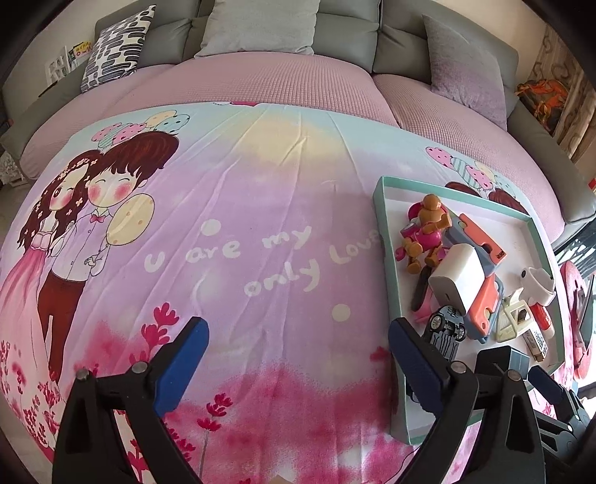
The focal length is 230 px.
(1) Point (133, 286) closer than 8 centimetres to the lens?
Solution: no
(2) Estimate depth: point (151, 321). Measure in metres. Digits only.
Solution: 0.149
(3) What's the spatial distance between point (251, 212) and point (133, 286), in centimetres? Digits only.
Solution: 12.9
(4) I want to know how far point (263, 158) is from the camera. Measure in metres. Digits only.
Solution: 0.241
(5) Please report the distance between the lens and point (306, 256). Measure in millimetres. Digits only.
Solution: 191
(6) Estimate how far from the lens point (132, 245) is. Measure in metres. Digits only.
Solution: 0.180
